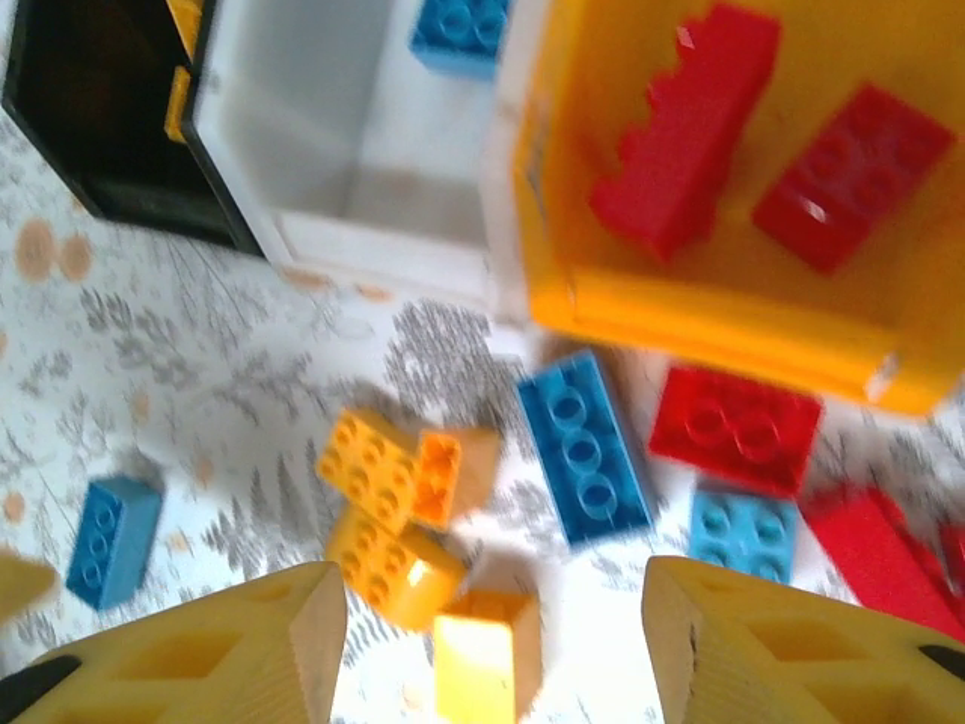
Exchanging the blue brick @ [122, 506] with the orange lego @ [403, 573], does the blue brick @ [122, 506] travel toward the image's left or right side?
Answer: Right
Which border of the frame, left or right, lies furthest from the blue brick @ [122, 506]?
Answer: Right
